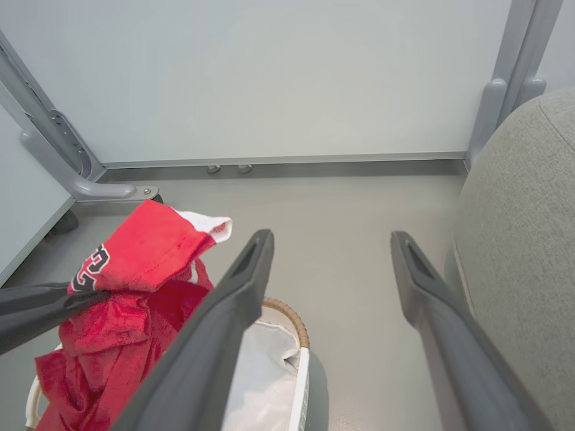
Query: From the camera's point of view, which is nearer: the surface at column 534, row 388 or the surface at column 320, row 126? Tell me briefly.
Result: Pretty sure it's the surface at column 534, row 388.
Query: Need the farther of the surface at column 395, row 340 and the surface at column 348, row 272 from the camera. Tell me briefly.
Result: My answer is the surface at column 348, row 272.
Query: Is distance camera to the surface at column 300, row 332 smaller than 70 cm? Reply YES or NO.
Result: YES
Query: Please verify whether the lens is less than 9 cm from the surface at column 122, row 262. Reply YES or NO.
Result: NO
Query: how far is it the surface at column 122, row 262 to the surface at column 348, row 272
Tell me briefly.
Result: The distance is about 41.2 cm.
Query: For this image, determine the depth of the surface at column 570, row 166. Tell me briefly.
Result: I'd say 21.1 cm.
